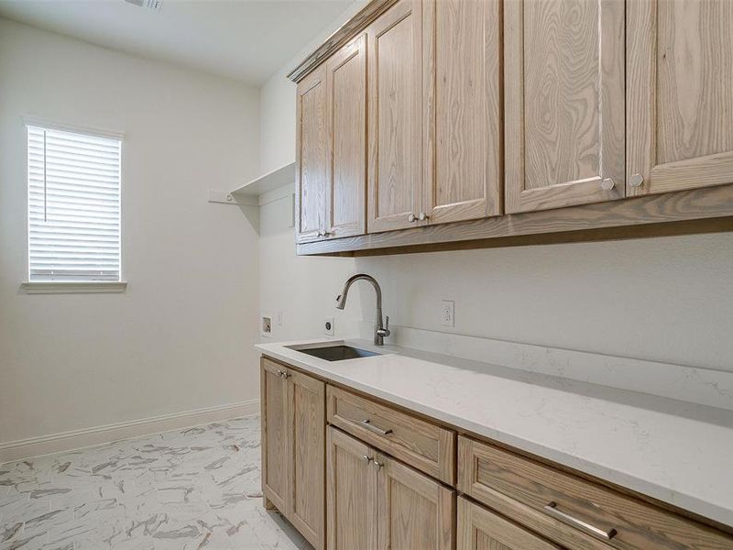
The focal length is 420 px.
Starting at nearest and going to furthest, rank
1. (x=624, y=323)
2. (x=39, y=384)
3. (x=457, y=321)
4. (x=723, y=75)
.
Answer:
(x=723, y=75) → (x=624, y=323) → (x=457, y=321) → (x=39, y=384)

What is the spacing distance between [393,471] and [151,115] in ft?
10.9

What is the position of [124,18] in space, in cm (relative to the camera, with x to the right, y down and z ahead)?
(-159, -168, 284)

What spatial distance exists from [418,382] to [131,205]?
9.49 feet

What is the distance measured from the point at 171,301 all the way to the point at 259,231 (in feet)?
3.13

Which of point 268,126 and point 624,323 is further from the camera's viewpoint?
point 268,126

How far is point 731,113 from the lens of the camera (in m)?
0.83

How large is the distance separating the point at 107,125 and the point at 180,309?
58.8 inches

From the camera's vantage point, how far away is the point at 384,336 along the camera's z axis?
7.30ft

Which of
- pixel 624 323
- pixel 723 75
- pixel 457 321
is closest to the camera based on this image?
pixel 723 75

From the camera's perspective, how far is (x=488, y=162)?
1330mm

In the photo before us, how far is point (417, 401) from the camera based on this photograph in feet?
4.03

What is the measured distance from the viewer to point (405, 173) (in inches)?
65.9

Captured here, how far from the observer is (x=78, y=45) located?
312 centimetres

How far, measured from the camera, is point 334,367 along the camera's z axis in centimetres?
172

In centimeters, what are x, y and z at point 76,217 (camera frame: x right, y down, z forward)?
(-209, -41, 314)

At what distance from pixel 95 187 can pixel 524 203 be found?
3.20 metres

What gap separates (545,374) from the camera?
1.48m

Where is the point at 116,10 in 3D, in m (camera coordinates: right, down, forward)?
(-1.59, -1.68, 2.75)

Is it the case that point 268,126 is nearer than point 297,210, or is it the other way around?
point 297,210

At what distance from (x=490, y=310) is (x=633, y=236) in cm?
62

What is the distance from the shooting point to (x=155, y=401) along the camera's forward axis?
3.43 metres

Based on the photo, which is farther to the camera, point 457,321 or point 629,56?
point 457,321
